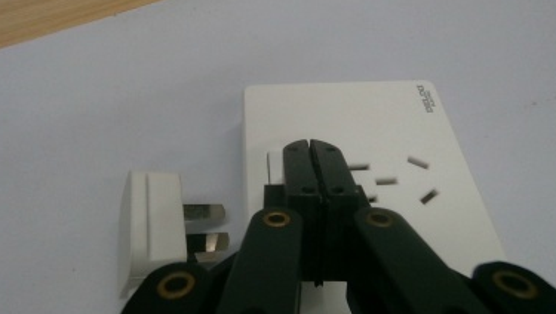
A string stretched from the spot at (107, 120) to the spot at (83, 141) would measure 1.4 cm.
A string stretched from the spot at (203, 221) to the spot at (138, 227) would measure 3.8 cm.
A string stretched from the spot at (183, 267) to the spot at (365, 178) would measure 7.6 cm.
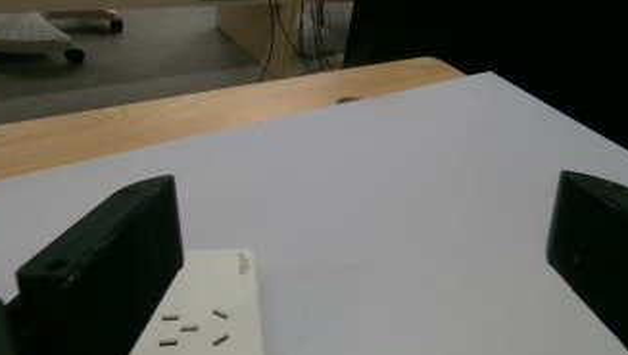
A string stretched from the spot at (214, 23) to the spot at (27, 137) would measure 185.4 cm.
A string stretched from the spot at (25, 250) to the spot at (310, 94) would measure 32.1 cm.
A string stretched from the spot at (314, 25) to the spot at (373, 43) would measure 63.5 cm.
